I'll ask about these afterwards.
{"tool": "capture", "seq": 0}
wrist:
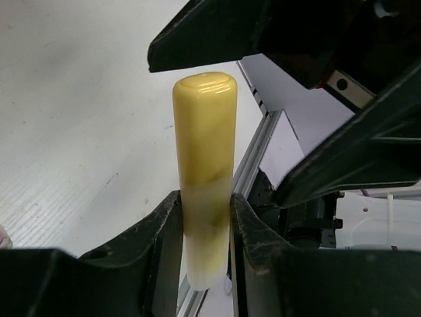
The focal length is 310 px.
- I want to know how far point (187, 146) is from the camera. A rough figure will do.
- 4 inches
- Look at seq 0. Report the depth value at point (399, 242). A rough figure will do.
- 15 inches
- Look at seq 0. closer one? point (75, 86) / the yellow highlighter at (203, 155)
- The yellow highlighter at (203, 155)
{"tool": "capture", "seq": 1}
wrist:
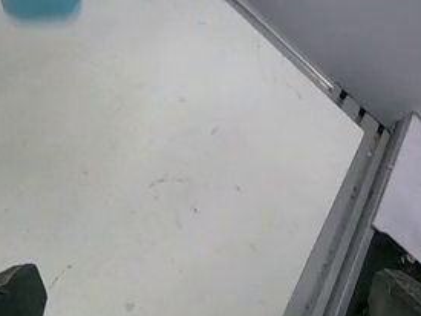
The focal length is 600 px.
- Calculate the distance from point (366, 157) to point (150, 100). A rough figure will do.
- 10 inches
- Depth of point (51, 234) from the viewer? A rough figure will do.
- 16 inches
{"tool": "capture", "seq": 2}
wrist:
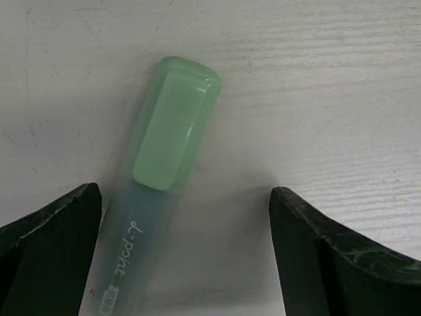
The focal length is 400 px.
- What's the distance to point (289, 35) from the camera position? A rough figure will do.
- 6 inches
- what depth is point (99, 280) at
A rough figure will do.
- 6 inches
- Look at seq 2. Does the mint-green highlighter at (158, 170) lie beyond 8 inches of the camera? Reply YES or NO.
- NO
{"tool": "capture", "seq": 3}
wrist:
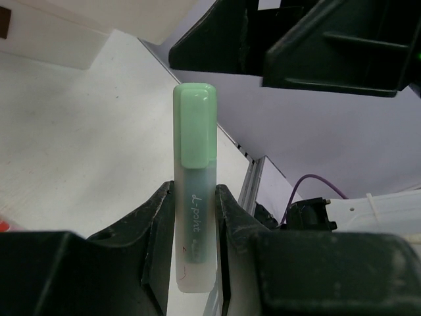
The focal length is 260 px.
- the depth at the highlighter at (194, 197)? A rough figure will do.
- 5 inches
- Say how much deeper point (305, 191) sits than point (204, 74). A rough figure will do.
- 4 inches
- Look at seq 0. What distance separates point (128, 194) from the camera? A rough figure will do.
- 13 inches
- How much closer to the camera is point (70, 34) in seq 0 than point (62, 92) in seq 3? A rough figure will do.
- 2 inches
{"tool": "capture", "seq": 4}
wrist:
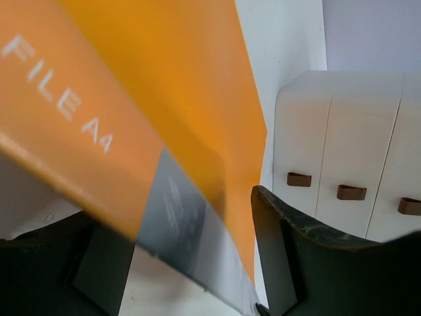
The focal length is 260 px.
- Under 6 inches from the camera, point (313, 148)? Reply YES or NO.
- NO
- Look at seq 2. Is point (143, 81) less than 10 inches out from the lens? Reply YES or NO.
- YES
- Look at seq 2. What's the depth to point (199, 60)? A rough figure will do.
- 6 inches
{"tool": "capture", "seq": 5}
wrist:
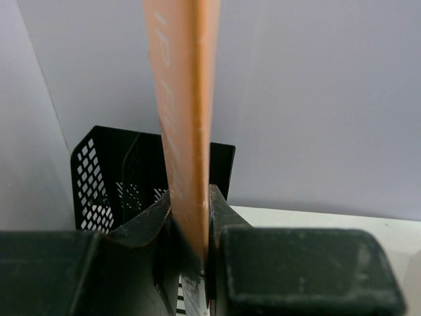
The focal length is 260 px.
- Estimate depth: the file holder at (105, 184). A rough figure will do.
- 20 inches
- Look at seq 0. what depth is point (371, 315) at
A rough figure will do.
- 1 inch
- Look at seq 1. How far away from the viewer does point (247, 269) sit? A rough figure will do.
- 18 inches
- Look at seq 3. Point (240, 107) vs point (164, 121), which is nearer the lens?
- Point (164, 121)
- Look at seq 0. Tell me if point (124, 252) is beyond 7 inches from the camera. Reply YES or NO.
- NO
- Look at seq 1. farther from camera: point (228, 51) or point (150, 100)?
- Point (228, 51)
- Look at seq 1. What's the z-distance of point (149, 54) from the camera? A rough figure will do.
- 21 inches
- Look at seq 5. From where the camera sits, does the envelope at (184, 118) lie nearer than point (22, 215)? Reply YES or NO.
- YES
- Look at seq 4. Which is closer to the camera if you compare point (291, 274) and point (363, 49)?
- Point (291, 274)
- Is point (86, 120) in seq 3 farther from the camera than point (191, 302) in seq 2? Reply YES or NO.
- YES
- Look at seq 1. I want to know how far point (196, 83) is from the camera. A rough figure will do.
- 21 inches
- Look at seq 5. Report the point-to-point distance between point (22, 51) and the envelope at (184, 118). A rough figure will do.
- 20 inches
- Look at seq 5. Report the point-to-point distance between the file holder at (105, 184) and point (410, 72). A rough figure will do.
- 24 inches
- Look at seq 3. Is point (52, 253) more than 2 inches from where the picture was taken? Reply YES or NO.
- NO
